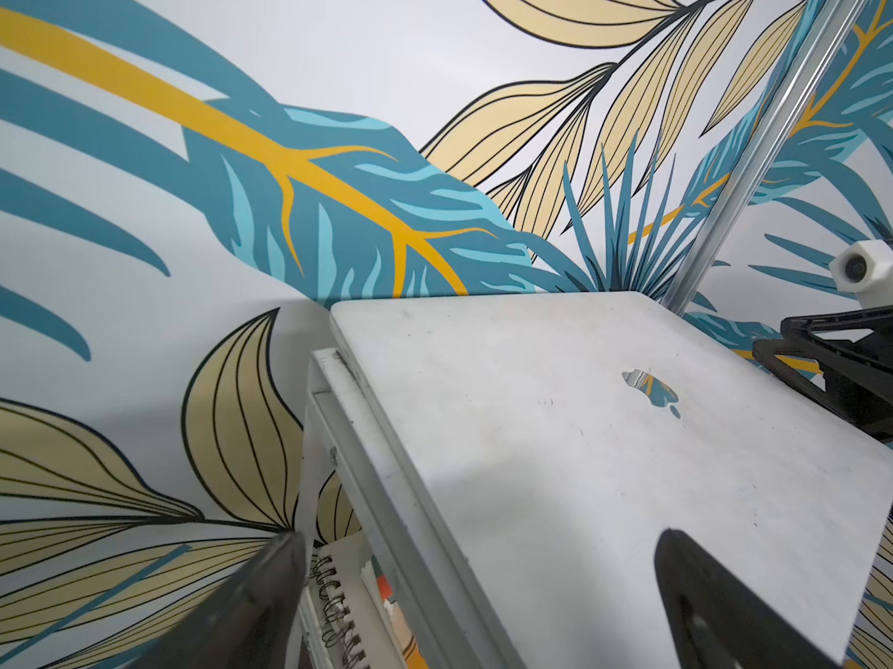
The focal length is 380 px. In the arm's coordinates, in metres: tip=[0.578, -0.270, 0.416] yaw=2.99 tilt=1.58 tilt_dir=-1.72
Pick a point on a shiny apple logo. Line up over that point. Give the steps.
Shiny apple logo: at (641, 380)
Where the gripper would land: (448, 610)
Gap right in the image ~ 0.104 m
Gap up in the image ~ 0.126 m
Image right, in the arm's axes = (cos(yaw), sin(yaw)) = (cos(2.99), sin(2.99)) = (-0.989, 0.151)
Image up, in the arm's axes = (-sin(yaw), cos(yaw)) = (-0.151, -0.989)
Move = gap right * image right + gap up * image up = 0.104 * (-0.989, 0.151) + 0.126 * (-0.151, -0.989) = (-0.122, -0.109) m
Goal = tip + move = (0.578, -0.270) + (-0.122, -0.109) = (0.456, -0.379) m
Distance to move = sqrt((-0.122)**2 + (-0.109)**2) = 0.164 m
Lined up before the move (within 0.02 m)? 0.164 >= 0.02, so no
